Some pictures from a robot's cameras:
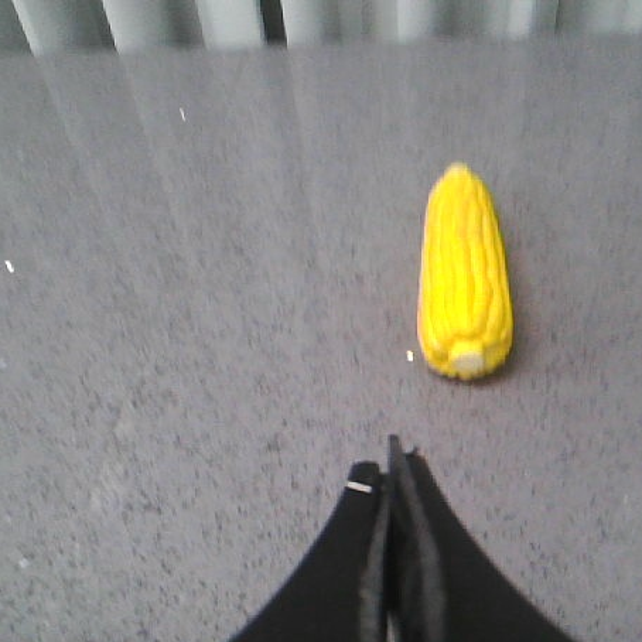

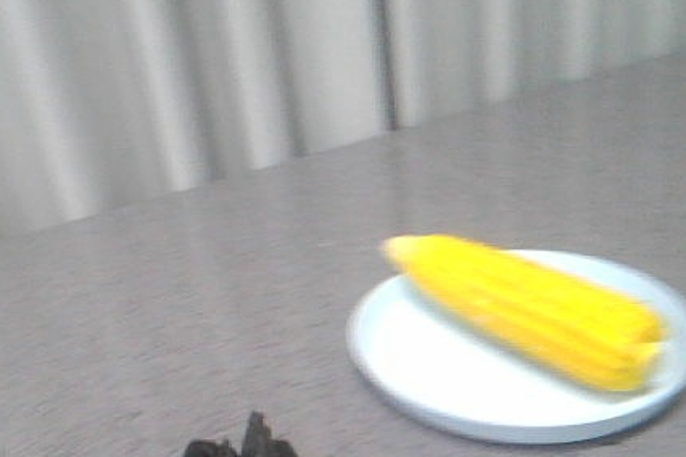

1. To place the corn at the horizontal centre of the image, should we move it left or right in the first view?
left
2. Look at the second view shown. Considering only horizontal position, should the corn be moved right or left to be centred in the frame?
left
